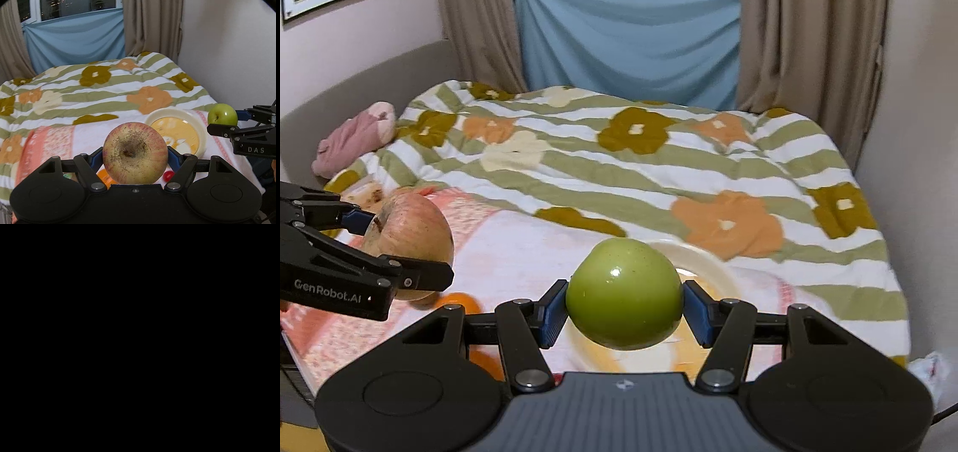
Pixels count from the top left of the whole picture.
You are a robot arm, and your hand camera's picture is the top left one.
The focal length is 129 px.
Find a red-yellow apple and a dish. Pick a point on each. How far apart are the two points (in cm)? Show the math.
Red-yellow apple: at (135, 152), depth ≈ 11.6 cm
Dish: at (179, 132), depth ≈ 38.0 cm
Difference in the image plane ≈ 13.4 cm
Depth difference = 38.0 - 11.6 = 26.4 cm
Distance = √(difference in the image plane² + depth difference²) = √(13.4² + 26.4²) = 29.6 cm
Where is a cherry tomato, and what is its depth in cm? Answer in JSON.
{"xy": [168, 175], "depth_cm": 27.2}
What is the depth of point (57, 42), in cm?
103.1
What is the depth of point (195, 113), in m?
0.452
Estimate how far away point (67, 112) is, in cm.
70.7
